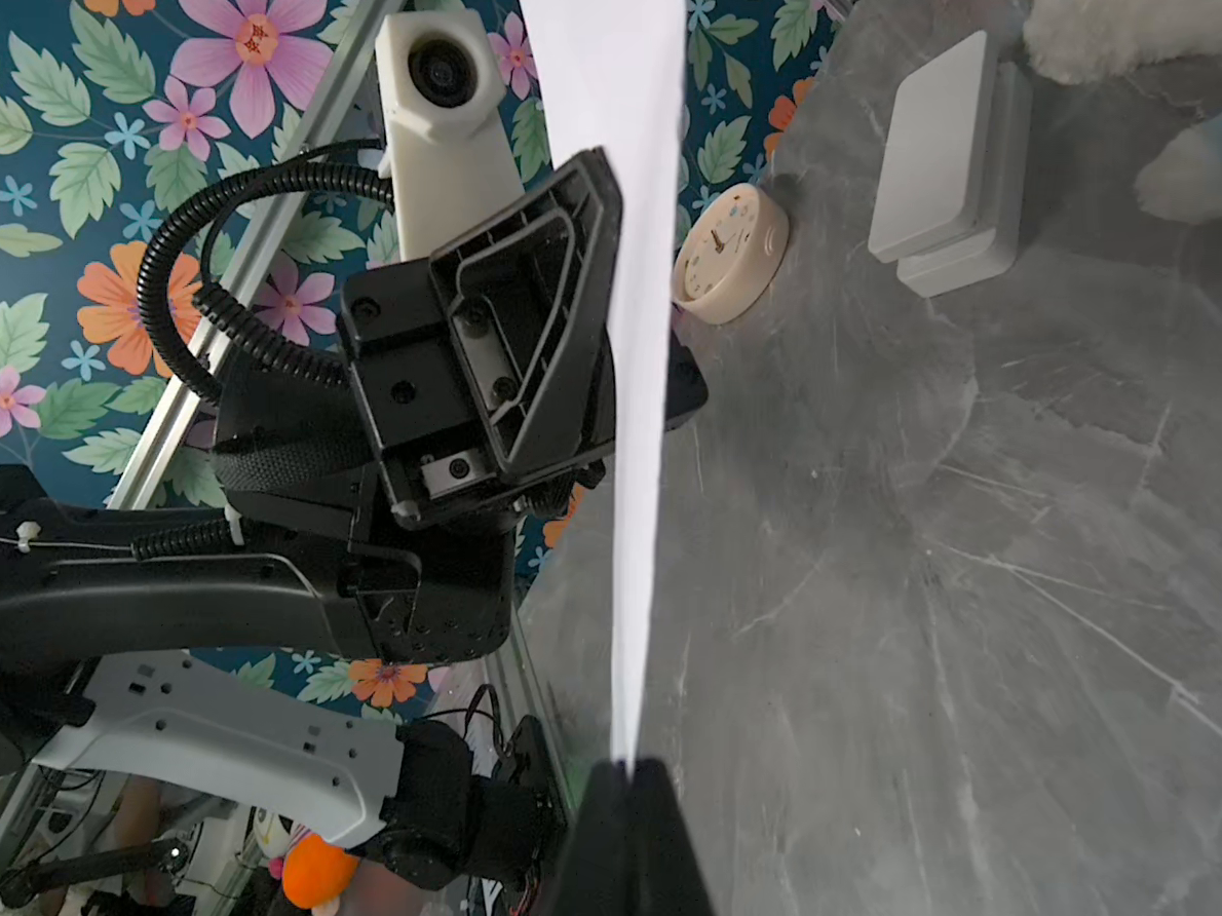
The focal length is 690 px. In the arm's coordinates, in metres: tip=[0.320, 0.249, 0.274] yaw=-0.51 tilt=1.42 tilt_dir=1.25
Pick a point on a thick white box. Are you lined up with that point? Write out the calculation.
Thick white box: at (941, 157)
Where the gripper would land, going straight down: below the picture
Error right in the picture ~ 0.071 m
Error up in the picture ~ 0.377 m
Picture right, in the arm's axes = (cos(yaw), sin(yaw)) = (cos(-0.51), sin(-0.51)) = (0.873, -0.488)
Picture up, in the arm's axes = (-sin(yaw), cos(yaw)) = (0.488, 0.873)
Move = error right * picture right + error up * picture up = 0.071 * (0.873, -0.488) + 0.377 * (0.488, 0.873) = (0.246, 0.294) m
Target = tip + move = (0.320, 0.249) + (0.246, 0.294) = (0.566, 0.543) m
Length of the move = sqrt(0.246**2 + 0.294**2) = 0.383 m
Lined up (within 0.02 m)? 0.383 >= 0.02, so no
